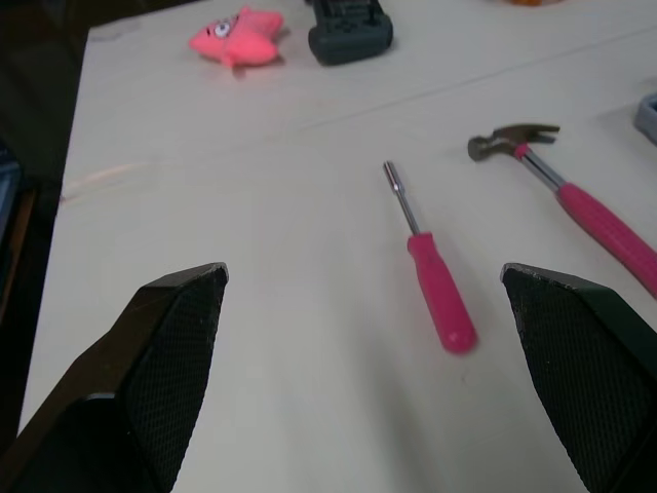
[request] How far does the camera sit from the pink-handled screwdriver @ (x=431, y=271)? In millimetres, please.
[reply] 245mm
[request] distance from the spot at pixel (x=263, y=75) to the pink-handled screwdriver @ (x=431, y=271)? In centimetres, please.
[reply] 33.7cm
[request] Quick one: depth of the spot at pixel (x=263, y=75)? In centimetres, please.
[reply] 46.6cm
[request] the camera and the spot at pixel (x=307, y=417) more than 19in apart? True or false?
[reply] false
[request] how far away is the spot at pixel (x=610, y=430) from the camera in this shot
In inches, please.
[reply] 2.5in
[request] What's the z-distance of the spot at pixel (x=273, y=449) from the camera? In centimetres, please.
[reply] 20.6cm
